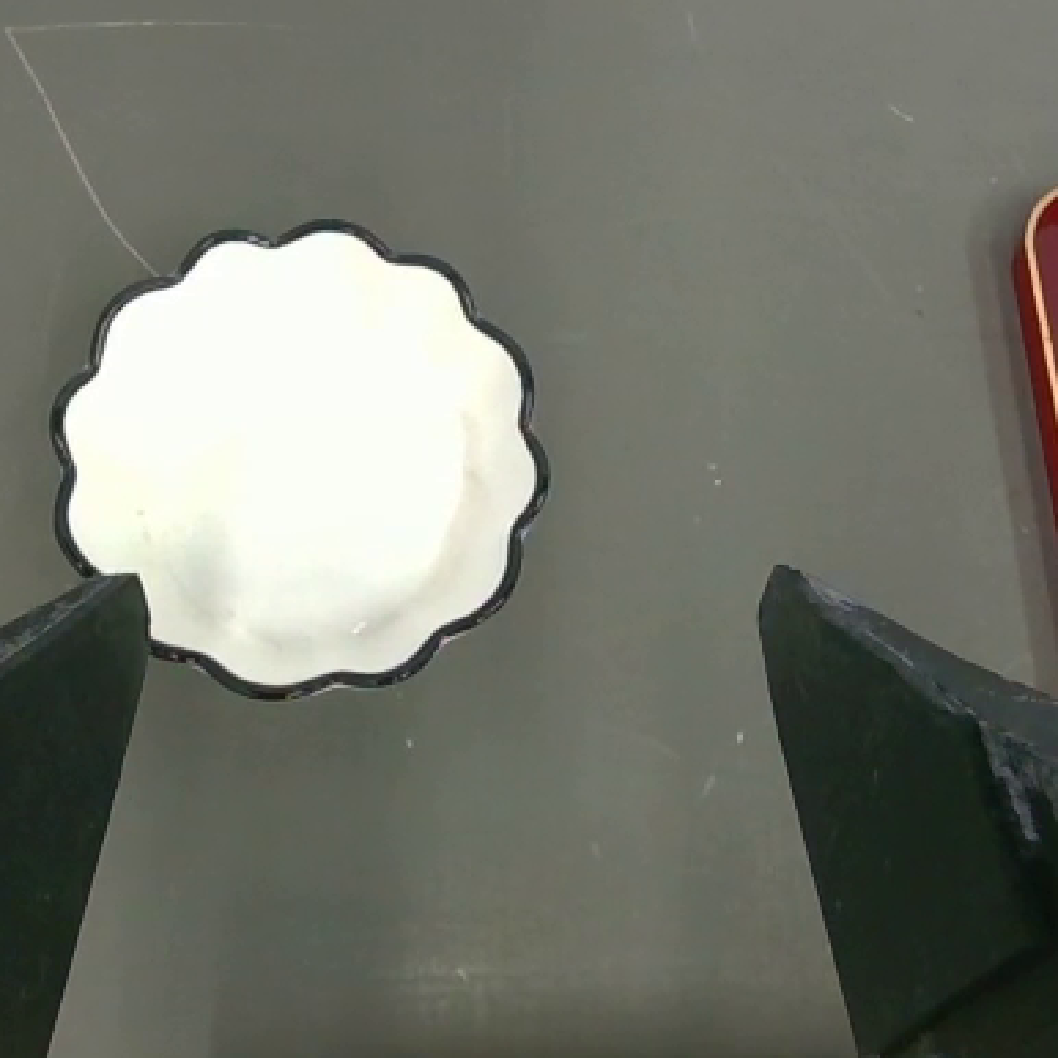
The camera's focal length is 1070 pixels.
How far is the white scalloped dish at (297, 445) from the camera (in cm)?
31.4
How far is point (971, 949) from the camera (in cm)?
8.8
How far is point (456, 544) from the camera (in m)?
0.327
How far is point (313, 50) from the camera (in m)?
0.392
